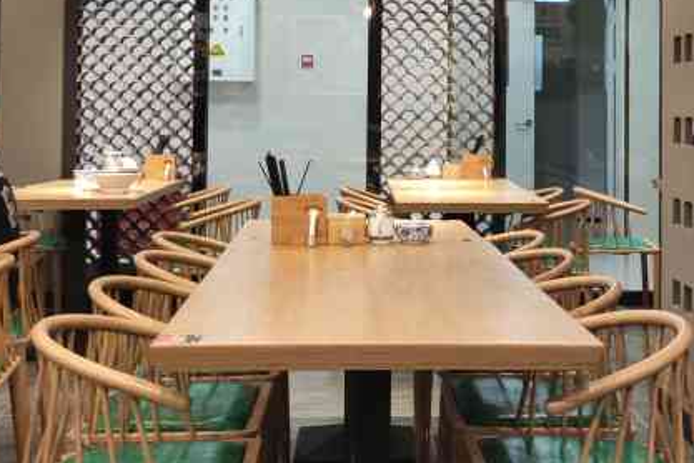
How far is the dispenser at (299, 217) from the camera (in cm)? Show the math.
Opposite edges: (269, 221), (328, 221)
Actual size ≈ 19.2 cm
Apparent size = 328 − 269 = 59 px
Focal length ≈ 1120 px
Depth = focal length × actual size / apparent size = 1120 × 19.2 / 59 = 364.5 cm
